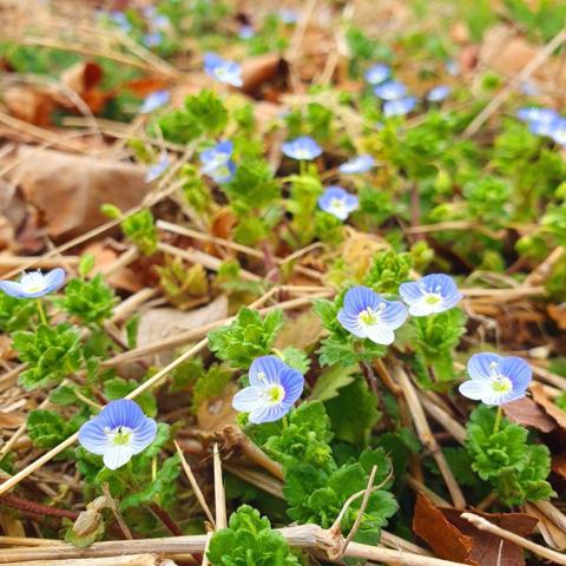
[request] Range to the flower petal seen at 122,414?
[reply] 15.1 cm.
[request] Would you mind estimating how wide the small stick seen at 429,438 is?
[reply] 0.2 cm.
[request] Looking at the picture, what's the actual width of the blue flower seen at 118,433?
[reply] 1.0 cm.
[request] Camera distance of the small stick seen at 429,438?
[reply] 17.1 cm.
